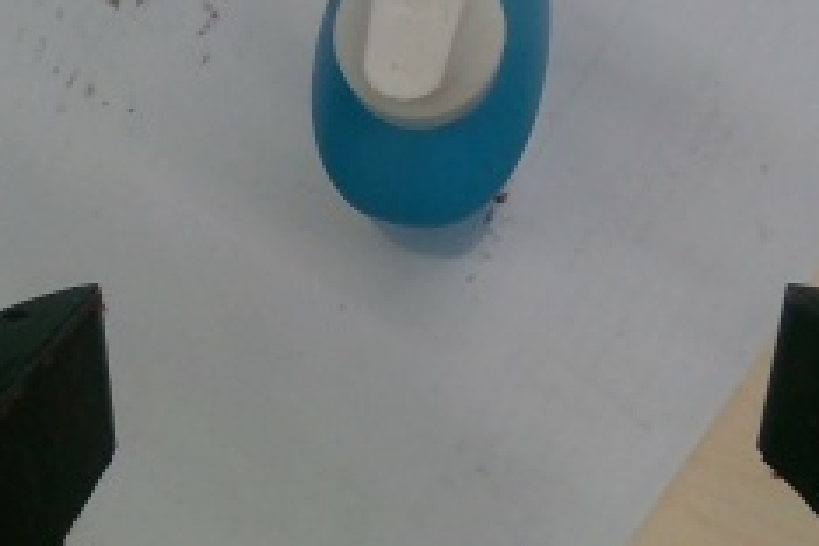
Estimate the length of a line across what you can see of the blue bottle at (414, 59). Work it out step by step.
Physical span ~ 5.0 cm
Edge pixels: (316, 59), (544, 59)
Apparent span = 544 - 316 = 228 px
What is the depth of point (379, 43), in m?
0.135
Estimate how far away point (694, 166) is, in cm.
31.7
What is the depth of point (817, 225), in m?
0.310
